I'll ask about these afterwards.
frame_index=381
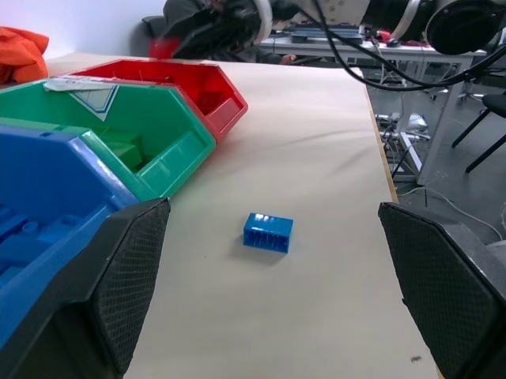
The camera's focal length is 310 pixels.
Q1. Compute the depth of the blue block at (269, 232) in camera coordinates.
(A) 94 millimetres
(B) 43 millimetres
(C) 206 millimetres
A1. C

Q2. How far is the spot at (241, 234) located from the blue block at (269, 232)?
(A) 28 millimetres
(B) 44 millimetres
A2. A

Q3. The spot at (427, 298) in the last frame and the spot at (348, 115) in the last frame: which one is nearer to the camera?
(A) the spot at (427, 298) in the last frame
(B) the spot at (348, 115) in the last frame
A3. A

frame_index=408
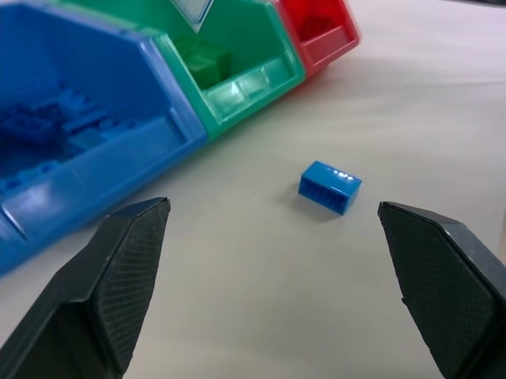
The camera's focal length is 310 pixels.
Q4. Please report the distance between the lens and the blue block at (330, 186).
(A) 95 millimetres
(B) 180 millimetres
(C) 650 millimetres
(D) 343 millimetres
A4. B

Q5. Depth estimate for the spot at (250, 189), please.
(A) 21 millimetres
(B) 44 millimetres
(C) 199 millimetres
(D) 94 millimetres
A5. C

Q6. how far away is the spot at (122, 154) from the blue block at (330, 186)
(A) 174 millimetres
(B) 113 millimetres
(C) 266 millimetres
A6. B

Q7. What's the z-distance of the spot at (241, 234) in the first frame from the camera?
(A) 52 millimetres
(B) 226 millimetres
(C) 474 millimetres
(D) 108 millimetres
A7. B

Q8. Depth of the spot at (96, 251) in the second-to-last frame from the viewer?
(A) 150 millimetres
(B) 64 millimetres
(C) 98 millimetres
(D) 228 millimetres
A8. B

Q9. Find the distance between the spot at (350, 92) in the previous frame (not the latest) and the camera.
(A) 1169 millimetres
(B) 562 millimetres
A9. B

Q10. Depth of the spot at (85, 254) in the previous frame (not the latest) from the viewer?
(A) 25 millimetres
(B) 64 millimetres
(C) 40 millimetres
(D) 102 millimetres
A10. B

